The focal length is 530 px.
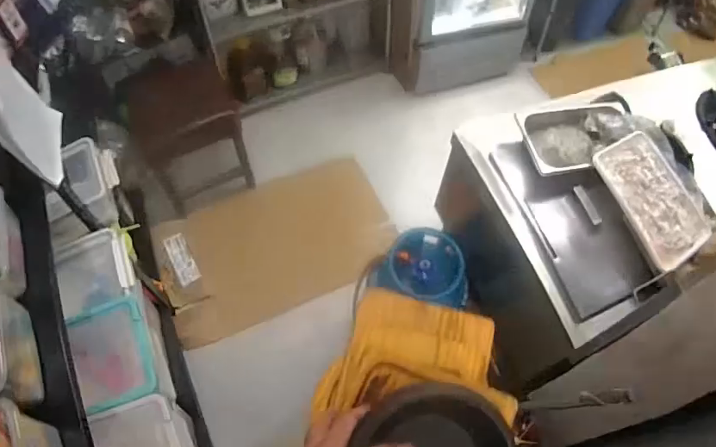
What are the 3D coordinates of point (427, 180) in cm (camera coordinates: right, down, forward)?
(27.8, -17.3, 210.4)

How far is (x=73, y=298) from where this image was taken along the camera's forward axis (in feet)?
3.659

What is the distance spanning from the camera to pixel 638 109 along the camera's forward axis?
1.366 m

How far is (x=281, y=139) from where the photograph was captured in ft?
6.649

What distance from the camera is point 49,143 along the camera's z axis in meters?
0.926

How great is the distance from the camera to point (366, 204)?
80.22 inches

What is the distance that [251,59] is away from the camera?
201.5 cm

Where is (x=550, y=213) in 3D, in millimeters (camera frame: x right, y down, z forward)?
(425, -28, 1124)

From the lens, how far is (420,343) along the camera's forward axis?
532 millimetres

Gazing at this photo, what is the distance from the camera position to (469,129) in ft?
4.020

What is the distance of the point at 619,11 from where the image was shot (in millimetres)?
2335

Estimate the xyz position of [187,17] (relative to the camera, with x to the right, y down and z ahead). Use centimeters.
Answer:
(-59.1, -74.8, 172.4)
